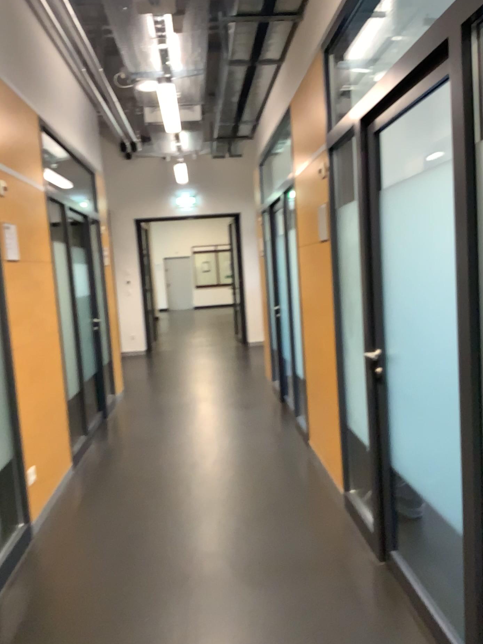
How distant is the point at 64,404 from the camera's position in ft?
13.9

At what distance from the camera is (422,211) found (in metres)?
1.95

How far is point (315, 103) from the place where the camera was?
11.9ft

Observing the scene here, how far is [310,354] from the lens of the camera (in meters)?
3.55

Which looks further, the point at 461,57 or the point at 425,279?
the point at 425,279

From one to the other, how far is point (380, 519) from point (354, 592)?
37 cm

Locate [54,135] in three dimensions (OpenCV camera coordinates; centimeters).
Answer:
(-149, -148, 448)

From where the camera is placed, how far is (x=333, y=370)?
134 inches

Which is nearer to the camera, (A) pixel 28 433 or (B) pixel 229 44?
(A) pixel 28 433

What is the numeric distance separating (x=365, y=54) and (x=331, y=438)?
2.42 m

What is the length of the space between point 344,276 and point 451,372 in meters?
1.30

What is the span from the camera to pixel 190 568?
272cm

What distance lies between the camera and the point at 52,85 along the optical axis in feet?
14.4

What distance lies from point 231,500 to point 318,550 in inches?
31.6

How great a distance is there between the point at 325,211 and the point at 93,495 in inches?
92.6

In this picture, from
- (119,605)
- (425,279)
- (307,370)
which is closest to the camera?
(425,279)

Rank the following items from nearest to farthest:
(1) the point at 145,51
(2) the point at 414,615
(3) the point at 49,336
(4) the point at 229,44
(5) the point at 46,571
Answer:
(2) the point at 414,615
(5) the point at 46,571
(3) the point at 49,336
(4) the point at 229,44
(1) the point at 145,51

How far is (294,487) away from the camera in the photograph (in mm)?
3610

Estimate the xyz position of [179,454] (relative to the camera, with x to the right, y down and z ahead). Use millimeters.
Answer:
(-483, 1035, 4402)

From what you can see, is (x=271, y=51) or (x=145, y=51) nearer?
(x=271, y=51)

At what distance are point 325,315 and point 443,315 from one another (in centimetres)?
155

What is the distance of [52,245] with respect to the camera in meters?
4.16

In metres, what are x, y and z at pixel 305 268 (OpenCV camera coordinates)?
(0.39, -0.32, 3.41)
